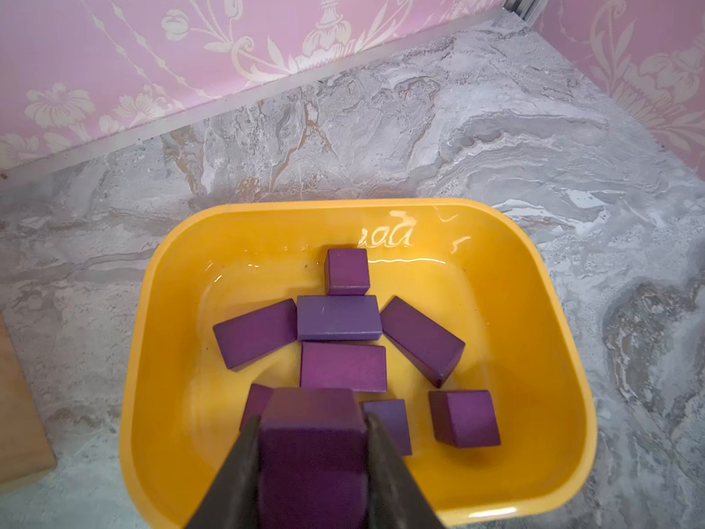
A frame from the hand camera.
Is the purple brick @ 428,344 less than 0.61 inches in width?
no
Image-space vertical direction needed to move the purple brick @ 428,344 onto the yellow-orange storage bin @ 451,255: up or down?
up
